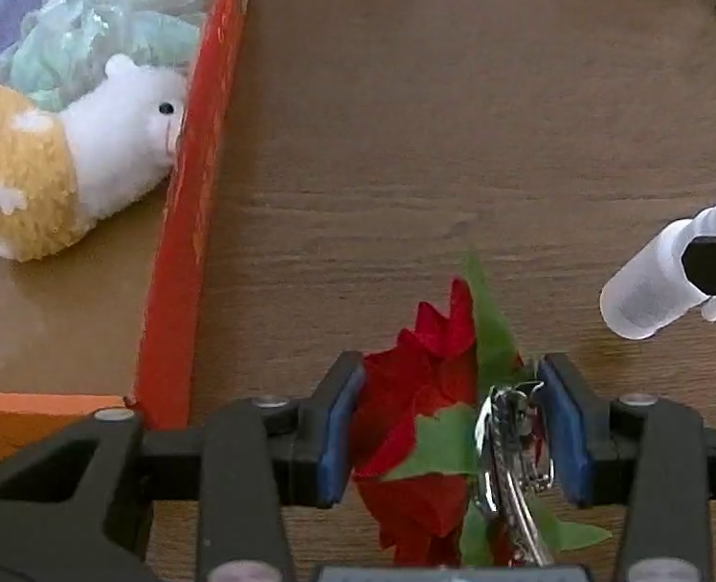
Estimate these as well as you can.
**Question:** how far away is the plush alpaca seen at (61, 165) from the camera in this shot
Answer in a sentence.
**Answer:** Seen from the camera, the plush alpaca seen at (61, 165) lies at a depth of 0.285 m.

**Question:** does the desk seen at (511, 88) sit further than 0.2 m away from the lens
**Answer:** Yes.

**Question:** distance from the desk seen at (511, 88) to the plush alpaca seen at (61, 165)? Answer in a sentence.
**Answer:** The distance of the desk seen at (511, 88) from the plush alpaca seen at (61, 165) is about 0.242 m.

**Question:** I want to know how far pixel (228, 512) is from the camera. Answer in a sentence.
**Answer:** The camera is separated from pixel (228, 512) by 0.077 m.

